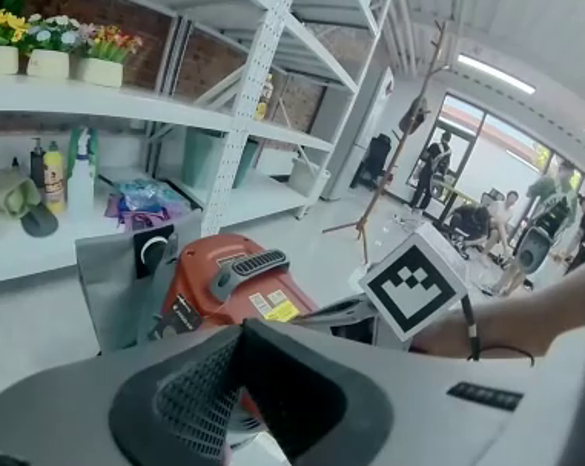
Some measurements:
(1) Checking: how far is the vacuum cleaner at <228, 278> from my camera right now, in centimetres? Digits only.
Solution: 28.3
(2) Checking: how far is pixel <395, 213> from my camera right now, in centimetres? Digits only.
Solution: 359.0
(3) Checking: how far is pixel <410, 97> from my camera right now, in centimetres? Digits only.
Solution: 431.2
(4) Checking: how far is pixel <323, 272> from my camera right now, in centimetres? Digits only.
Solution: 131.6
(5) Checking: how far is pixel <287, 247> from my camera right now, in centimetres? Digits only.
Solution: 138.2
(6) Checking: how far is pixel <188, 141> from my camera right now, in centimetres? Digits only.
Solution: 98.7
